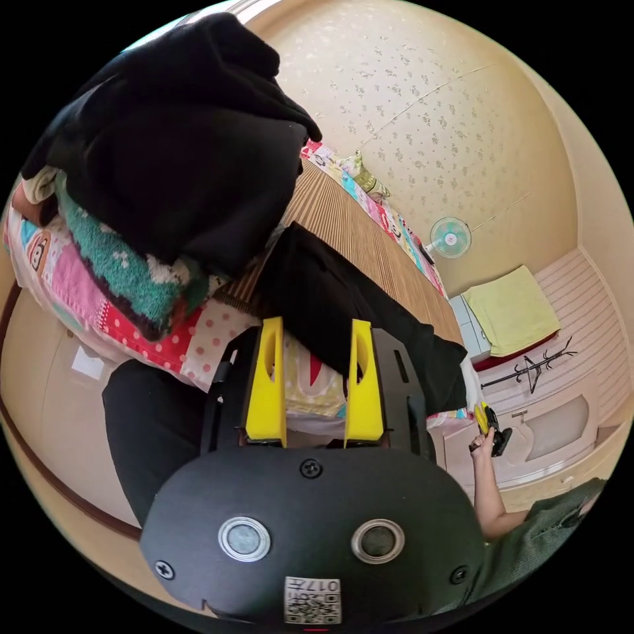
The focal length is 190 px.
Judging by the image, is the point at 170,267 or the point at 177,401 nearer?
the point at 170,267

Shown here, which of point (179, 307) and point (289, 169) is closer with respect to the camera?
point (289, 169)

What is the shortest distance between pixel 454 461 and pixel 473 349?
145.6 cm

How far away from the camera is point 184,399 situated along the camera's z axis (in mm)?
198

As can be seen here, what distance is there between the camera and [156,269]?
0.115 meters

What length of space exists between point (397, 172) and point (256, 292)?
1.762 m

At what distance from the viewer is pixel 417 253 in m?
1.306

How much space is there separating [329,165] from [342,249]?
86.5 cm

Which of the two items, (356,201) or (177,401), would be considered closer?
(177,401)

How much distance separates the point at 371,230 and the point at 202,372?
0.850 metres

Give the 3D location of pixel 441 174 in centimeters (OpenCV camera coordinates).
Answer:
(108.7, -132.4, 112.4)

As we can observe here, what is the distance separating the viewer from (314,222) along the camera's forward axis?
0.455 m

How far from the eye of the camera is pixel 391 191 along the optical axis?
137.2cm

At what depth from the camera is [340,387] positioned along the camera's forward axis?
11.37 inches

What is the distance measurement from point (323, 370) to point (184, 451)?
217mm

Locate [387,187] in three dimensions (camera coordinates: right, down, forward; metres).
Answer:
(0.607, -1.213, 1.353)

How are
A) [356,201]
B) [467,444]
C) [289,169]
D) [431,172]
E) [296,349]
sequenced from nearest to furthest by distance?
[289,169] < [296,349] < [356,201] < [431,172] < [467,444]

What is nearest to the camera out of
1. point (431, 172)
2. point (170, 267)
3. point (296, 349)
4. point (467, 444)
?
point (170, 267)

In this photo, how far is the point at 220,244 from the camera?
0.080 metres

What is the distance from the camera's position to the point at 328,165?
34.58 inches

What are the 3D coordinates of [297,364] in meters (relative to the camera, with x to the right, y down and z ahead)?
(-0.031, 0.058, 0.257)

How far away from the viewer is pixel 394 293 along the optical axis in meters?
0.618

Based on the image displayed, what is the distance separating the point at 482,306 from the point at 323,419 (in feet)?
8.578
